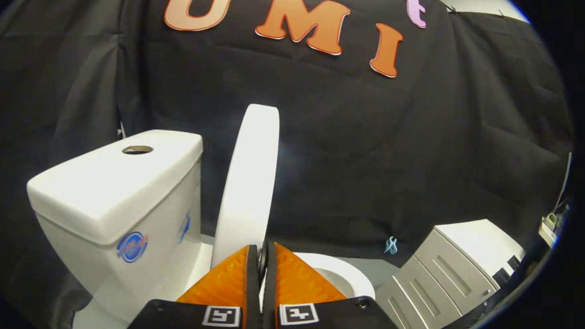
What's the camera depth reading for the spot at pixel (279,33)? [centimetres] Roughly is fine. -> Looks like 82cm.
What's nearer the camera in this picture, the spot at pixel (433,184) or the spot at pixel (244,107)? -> The spot at pixel (244,107), it seems.
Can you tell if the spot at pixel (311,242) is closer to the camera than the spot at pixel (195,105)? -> no
